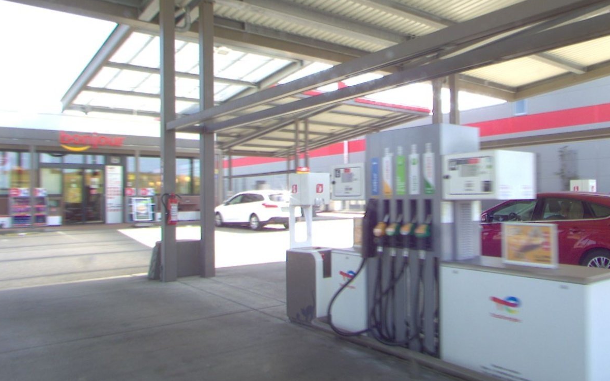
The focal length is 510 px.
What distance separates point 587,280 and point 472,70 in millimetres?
4485

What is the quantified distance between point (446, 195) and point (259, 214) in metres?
15.5

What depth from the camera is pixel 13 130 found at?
20.2 metres

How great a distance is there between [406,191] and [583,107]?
2935cm

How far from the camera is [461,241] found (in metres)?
4.14

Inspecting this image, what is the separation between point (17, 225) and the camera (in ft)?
64.5

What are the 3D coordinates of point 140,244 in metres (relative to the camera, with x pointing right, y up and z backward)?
(-4.67, -1.49, -14.92)

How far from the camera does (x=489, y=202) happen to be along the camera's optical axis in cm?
383

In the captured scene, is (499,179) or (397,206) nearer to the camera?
(499,179)

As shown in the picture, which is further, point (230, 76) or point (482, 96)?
point (230, 76)

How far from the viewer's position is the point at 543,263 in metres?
3.63

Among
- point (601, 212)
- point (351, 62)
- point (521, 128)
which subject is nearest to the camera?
point (351, 62)

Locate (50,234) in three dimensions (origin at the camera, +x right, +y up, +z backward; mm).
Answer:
(-8565, -1428, -17900)

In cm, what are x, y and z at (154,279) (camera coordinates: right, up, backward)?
(-252, -144, -879)

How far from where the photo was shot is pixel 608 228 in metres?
7.15

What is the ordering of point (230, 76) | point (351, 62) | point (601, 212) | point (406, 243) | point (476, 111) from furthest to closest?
point (476, 111)
point (230, 76)
point (601, 212)
point (351, 62)
point (406, 243)

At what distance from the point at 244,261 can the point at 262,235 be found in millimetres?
6280

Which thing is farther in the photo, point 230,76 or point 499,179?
point 230,76

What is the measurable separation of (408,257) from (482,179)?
91 cm

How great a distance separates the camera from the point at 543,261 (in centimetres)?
364

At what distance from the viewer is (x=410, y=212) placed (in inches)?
173

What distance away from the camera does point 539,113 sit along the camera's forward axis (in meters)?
31.1

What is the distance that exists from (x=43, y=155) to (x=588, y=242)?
65.8 ft
